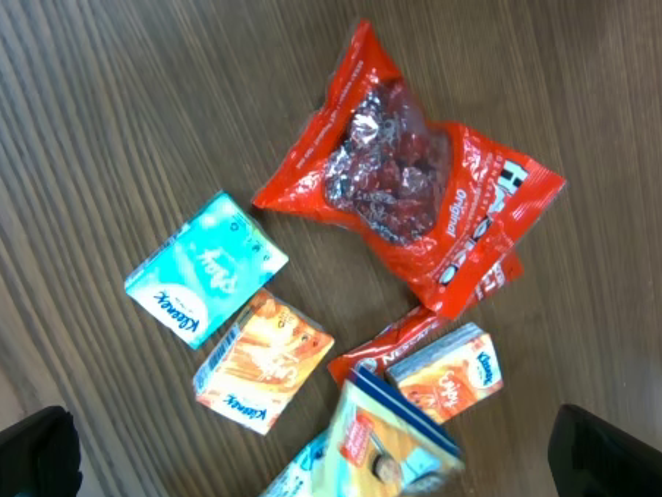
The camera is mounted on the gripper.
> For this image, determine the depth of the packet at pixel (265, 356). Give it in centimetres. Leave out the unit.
27.6
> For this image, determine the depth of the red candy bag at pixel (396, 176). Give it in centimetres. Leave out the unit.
26.4
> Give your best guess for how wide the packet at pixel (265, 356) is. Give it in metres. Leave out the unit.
0.074
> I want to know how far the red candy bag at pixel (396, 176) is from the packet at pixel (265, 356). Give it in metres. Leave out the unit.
0.126
